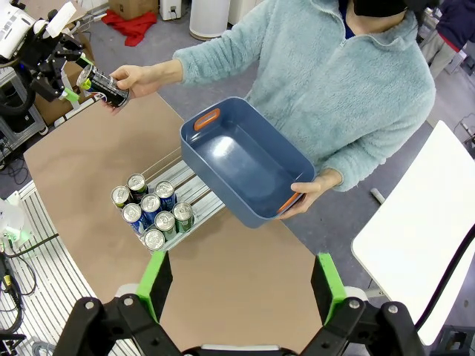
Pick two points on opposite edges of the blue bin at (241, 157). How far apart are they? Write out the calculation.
Real size ≈ 20.7 cm
Edge pixels: (212, 190), (274, 128)
Size in pixels = √((274 - 212)² + (190 - 128)²) = 88 px
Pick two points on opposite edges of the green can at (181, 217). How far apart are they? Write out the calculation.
Real size ≈ 4.8 cm
Edge pixels: (175, 219), (193, 215)
Size in pixels = √((193 - 175)² + (219 - 215)²) = 18 px
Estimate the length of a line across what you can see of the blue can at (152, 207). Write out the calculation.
Real size ≈ 5.0 cm
Edge pixels: (143, 213), (160, 203)
Size in pixels = √((160 - 143)² + (213 - 203)²) = 20 px
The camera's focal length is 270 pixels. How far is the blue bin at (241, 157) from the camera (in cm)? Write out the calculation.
Distance = focal length × real size / size in pixels = 270 × 20.7 / 88 = 63.5 cm
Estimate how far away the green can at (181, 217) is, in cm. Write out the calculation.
Distance = focal length × real size / size in pixels = 270 × 4.8 / 18 = 72.0 cm
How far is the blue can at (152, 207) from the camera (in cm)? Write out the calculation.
Distance = focal length × real size / size in pixels = 270 × 5.0 / 20 = 67.5 cm
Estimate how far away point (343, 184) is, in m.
0.66
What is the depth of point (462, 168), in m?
1.13
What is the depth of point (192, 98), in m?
2.15
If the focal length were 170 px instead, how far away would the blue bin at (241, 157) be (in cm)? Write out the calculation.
Distance = focal length × real size / size in pixels = 170 × 20.7 / 88 = 40.0 cm
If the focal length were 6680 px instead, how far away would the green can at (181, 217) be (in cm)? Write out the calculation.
Distance = focal length × real size / size in pixels = 6680 × 4.8 / 18 = 1781.3 cm
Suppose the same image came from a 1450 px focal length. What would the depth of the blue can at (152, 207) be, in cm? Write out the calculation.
Distance = focal length × real size / size in pixels = 1450 × 5.0 / 20 = 362.5 cm
